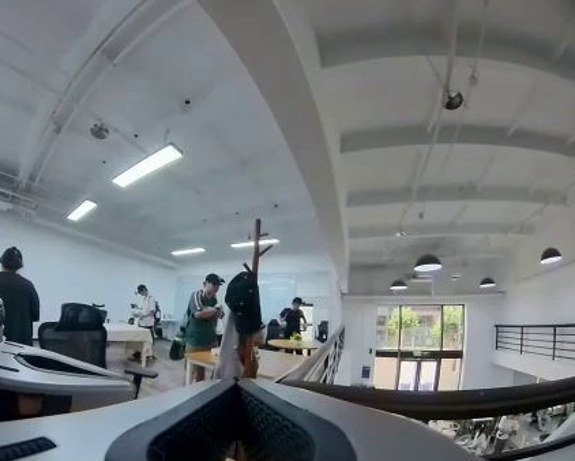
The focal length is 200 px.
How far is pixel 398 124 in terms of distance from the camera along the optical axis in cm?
286.4

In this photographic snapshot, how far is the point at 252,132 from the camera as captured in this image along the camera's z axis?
2.883m

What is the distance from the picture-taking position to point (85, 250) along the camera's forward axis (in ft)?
10.927

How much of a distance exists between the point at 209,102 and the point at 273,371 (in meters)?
3.026

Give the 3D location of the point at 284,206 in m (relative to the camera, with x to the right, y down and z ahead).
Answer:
(-0.070, -0.540, 4.730)

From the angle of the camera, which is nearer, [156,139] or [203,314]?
[203,314]

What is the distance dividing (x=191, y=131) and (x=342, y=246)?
8.651 feet

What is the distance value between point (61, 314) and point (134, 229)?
480.2 cm

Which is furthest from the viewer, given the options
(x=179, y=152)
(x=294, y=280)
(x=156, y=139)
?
(x=294, y=280)

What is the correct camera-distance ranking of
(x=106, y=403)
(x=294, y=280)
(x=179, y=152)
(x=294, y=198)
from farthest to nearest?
1. (x=294, y=280)
2. (x=294, y=198)
3. (x=179, y=152)
4. (x=106, y=403)

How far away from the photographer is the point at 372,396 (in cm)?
49.4

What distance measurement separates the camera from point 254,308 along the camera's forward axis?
0.837 m

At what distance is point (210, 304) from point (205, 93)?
2.537 metres

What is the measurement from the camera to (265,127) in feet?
9.261

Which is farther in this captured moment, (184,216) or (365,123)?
(184,216)

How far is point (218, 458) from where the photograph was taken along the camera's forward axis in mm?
53

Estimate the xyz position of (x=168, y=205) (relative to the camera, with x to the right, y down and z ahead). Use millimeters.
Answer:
(-2673, -681, 4225)

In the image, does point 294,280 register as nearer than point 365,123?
No

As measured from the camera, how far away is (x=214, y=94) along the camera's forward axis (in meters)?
2.243

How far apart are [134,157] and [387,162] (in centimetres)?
423.3

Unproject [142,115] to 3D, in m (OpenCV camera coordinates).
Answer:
(-1.786, -1.643, 2.201)

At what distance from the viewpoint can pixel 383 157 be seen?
3.439 meters

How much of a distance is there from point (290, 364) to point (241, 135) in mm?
3004
